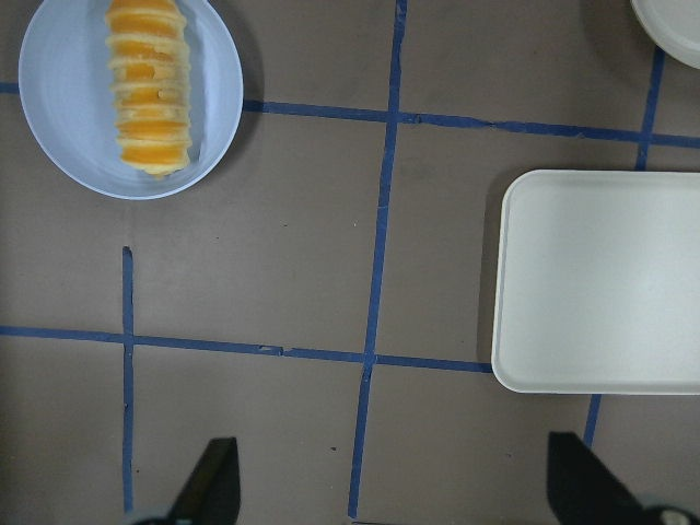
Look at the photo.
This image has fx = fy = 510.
**How far should I advance the hand so its fingertips are level with the bread at 149,62?**
In the gripper's forward direction, the gap from the tips to the bread at 149,62 measures 28.3 centimeters.

**You're trying to reach the bread at 149,62. Move left or right?**
In the photo, the bread at 149,62 is found to the left of the gripper.

**In this camera frame, is the bread at 149,62 above or below where the gripper is pointing, i.e. should it move up or down?**
In the wrist camera frame, the gripper points at the bread at 149,62 by going up.

